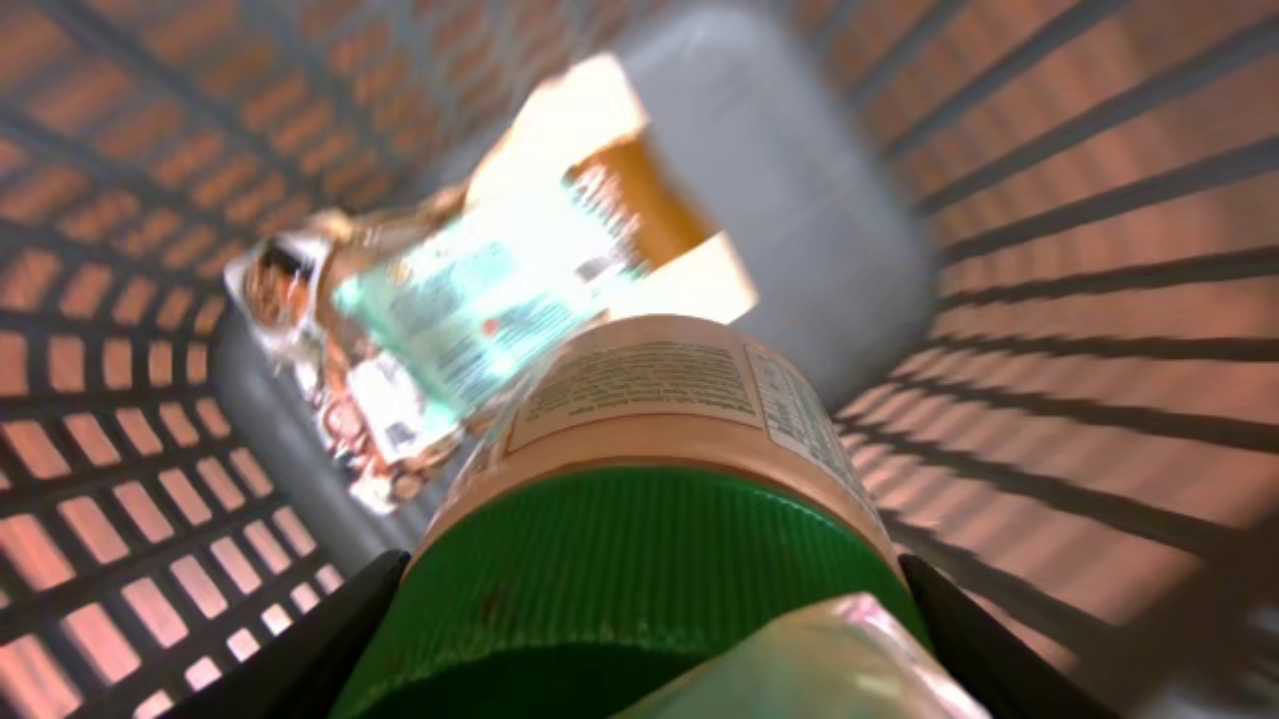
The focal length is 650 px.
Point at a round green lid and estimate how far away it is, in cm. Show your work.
Location: (620, 568)
Endpoints: (370, 642), (856, 535)
Apparent span = √((856 - 370)² + (642 - 535)²) = 498 px
Physical span ≈ 5.5 cm
Depth = focal length · physical span / apparent span = 650 · 5.5 / 498 = 7.2 cm
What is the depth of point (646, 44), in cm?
35.0
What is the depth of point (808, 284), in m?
0.362
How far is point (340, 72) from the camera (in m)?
0.238
